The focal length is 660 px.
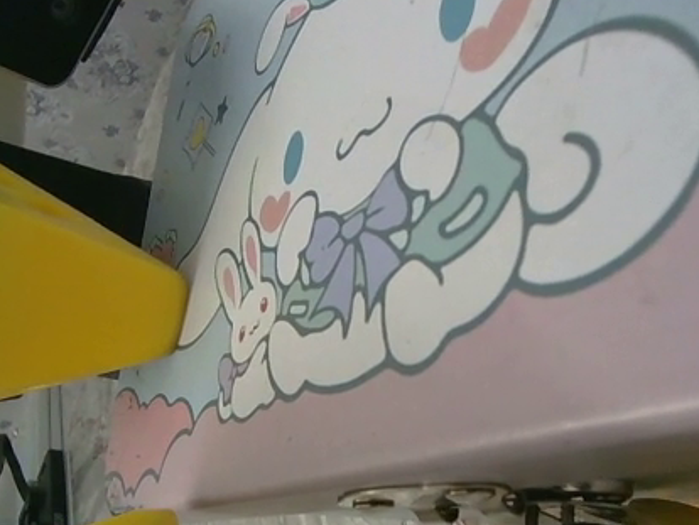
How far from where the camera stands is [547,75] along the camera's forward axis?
5.1 cm

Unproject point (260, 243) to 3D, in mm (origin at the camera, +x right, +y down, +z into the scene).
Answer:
(-12, -3, 94)

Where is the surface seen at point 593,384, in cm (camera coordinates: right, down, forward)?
(1.6, 0.8, 4.1)

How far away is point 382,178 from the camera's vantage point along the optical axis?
0.227 feet

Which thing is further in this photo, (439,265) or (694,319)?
(439,265)

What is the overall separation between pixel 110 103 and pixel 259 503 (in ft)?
2.032

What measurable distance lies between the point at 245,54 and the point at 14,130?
8.1 cm

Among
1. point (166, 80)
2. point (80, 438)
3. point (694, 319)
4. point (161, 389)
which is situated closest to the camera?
point (694, 319)

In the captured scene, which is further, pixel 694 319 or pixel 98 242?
pixel 98 242

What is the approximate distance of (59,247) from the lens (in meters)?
0.106

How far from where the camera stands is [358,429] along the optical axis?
63 mm

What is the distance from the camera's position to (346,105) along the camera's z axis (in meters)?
0.080

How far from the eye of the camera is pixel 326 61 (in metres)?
0.088

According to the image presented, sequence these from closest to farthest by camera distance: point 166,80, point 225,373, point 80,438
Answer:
point 225,373
point 80,438
point 166,80

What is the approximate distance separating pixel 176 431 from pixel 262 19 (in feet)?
0.228

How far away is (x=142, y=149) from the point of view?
563 millimetres

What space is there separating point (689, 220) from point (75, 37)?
17.0cm

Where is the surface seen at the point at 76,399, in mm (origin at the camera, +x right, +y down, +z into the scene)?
(-211, 106, 522)

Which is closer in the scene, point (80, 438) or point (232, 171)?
point (232, 171)

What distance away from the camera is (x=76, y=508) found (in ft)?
1.447

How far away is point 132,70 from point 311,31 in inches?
23.14

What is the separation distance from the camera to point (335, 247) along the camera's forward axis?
7.5cm

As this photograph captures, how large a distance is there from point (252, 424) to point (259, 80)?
0.057 metres
